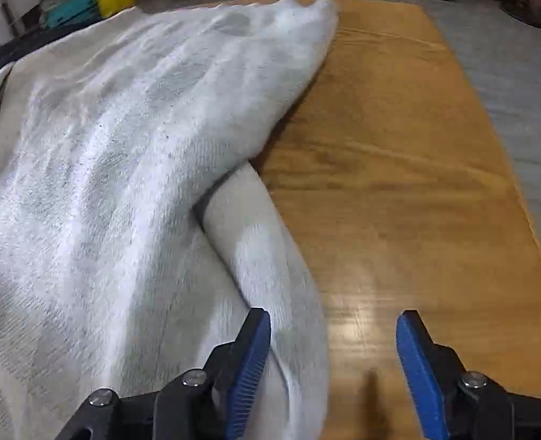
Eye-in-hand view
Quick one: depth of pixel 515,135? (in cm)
About 82.8 cm.
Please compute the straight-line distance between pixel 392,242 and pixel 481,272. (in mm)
About 56 mm.
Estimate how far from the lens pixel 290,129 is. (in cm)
About 24.1 cm.
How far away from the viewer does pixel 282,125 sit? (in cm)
About 24.4 cm.
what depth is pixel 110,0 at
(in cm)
About 185.5 cm.
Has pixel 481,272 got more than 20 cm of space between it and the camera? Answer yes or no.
No.
